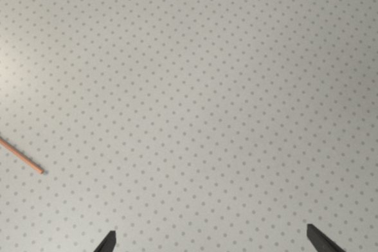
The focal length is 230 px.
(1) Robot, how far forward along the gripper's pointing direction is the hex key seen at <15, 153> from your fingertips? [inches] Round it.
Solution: 4 in.
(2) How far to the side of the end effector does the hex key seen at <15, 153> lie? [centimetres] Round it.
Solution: 17 cm left.
